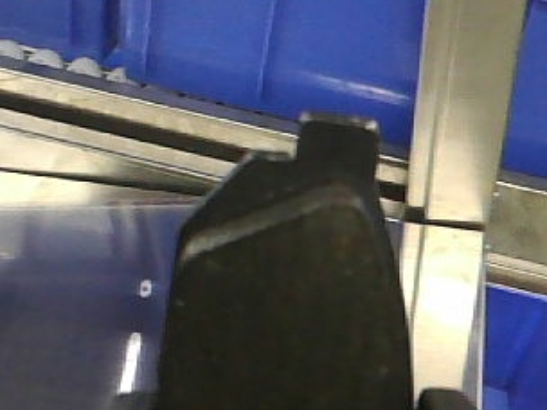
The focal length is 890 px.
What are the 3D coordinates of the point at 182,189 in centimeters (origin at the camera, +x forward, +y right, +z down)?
(70.1, -7.2, -1.2)

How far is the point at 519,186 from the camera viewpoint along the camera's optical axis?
27.61 inches

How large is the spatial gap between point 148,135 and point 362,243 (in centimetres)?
63.4

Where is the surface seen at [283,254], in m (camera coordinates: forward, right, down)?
(0.108, 0.001, 0.006)

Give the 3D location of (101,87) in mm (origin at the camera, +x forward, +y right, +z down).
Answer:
(721, -138, -95)

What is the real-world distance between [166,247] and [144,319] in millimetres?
81

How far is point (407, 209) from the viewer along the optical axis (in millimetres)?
669

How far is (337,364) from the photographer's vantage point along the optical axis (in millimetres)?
111

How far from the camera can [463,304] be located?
1.908 feet

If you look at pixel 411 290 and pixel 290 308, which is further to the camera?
pixel 411 290

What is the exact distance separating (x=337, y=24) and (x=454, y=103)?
132 mm

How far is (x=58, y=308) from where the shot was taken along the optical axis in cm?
57.0

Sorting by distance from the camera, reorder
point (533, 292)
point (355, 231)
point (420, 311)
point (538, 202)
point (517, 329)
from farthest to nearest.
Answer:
point (517, 329) > point (533, 292) > point (538, 202) > point (420, 311) > point (355, 231)

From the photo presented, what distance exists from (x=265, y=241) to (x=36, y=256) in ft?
1.764

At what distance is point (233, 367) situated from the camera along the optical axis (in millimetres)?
111

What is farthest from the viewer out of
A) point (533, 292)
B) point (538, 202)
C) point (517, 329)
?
point (517, 329)

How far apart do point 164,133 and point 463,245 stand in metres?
0.258

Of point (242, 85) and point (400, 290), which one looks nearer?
point (400, 290)

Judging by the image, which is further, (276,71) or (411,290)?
(276,71)

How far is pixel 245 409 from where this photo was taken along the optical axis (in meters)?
0.112

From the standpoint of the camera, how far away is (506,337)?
1347 millimetres

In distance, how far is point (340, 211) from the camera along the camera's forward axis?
108 millimetres

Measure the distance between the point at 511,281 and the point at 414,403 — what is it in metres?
0.664
